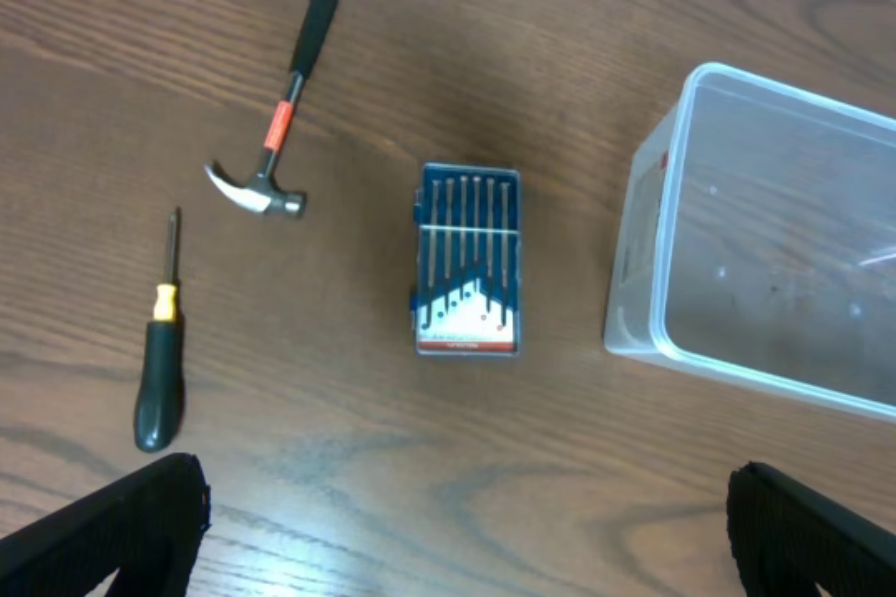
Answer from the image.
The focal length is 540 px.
**Question:** For someone behind the camera facing the same way, is the screwdriver at (158, 407) on their left-hand side?
a. no
b. yes
**Answer:** b

**Question:** If the image were cropped to keep only x < width / 2, would the hammer at (261, 198) be cut out?
a. yes
b. no
**Answer:** b

